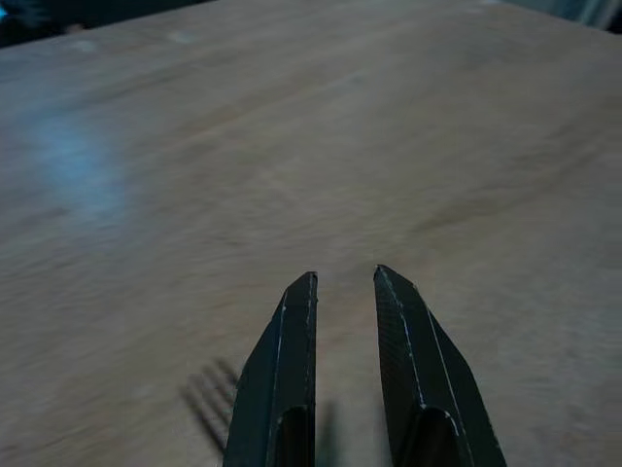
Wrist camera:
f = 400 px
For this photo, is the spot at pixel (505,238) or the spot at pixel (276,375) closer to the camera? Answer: The spot at pixel (276,375).
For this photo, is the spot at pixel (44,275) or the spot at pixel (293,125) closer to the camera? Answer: The spot at pixel (44,275).
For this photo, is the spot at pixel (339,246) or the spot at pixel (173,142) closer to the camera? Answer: The spot at pixel (339,246).
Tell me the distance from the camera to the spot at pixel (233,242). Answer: 8.5 inches.
